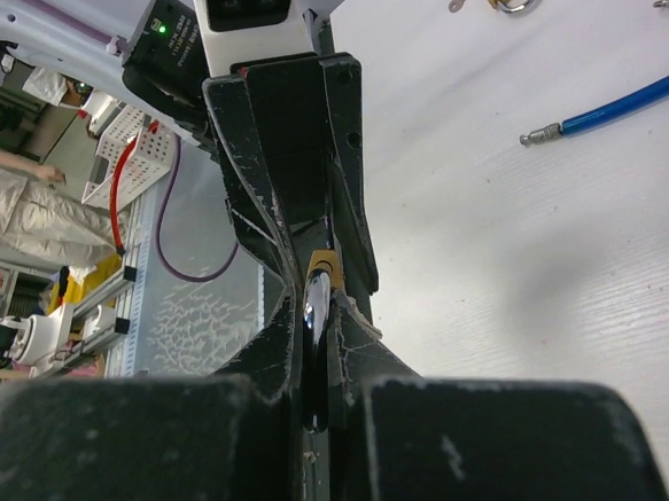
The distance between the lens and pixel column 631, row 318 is 30.0 cm.
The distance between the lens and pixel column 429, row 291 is 41.2 cm.
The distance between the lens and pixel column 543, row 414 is 3.4 cm.
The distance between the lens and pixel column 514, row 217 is 37.8 cm.
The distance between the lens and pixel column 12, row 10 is 34.4 cm.
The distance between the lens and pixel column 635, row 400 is 28.6 cm.
